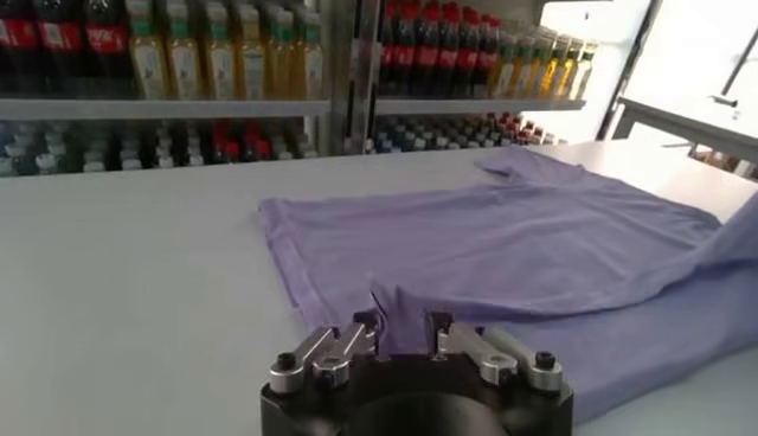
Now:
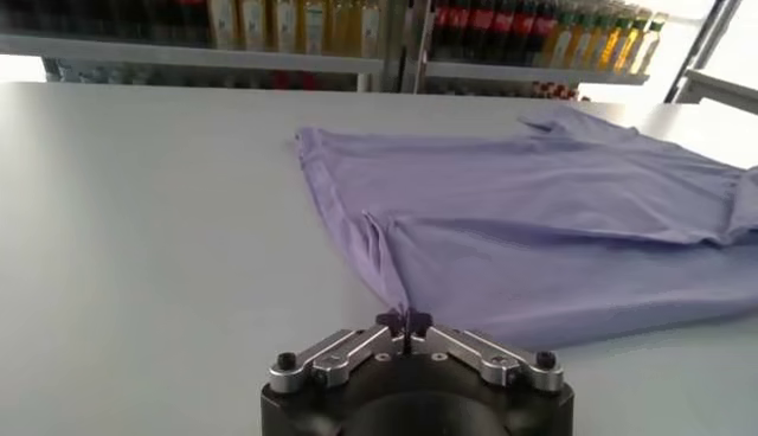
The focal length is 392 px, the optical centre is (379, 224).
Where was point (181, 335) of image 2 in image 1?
out of view
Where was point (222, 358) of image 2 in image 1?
out of view
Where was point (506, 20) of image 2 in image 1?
[451, 56]
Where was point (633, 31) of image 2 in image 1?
[568, 61]
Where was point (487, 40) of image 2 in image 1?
[433, 76]
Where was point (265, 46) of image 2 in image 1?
[201, 94]
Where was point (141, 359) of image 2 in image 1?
out of view
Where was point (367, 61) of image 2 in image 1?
[313, 102]
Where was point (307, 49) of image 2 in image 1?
[247, 94]
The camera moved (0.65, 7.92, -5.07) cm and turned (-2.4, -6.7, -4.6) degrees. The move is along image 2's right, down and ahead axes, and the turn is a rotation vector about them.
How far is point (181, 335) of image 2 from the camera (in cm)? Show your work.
Match in image 1: out of view, so can't triangulate
Depth by eye ≈ 20.2 cm
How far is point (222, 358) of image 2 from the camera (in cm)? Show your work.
Match in image 1: out of view, so can't triangulate
Depth by eye ≈ 19.5 cm
